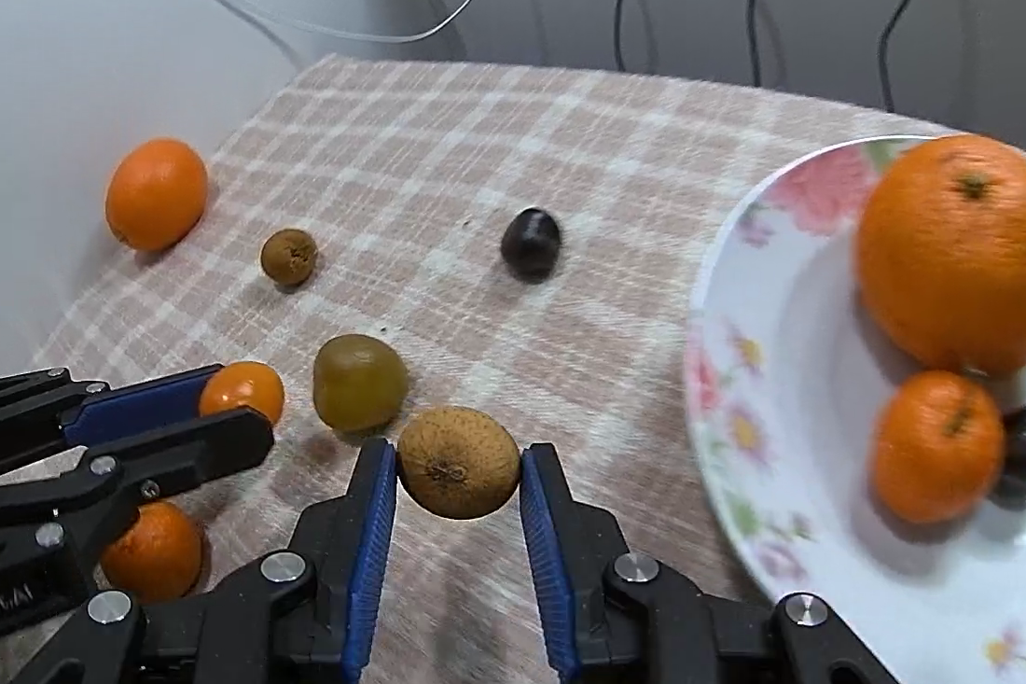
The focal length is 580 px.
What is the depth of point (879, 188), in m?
0.124
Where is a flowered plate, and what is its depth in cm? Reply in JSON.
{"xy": [785, 324], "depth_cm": 14.4}
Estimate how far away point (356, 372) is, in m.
0.181
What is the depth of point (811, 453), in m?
0.127
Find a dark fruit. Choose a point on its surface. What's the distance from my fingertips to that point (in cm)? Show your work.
Where the fingertips would meet: at (456, 472), depth ≈ 12.9 cm
Dark fruit: at (532, 239), depth ≈ 20.3 cm
Forward = object depth − fingertip depth = 20.3 − 12.9 = 7.4 cm
Right of the fingertips ≈ 2.8 cm
Down from the fingertips ≈ -6.3 cm
Total distance = √(forward² + right² + down²) = √(7.4² + 2.8² + (-6.3)²) = 10.1 cm
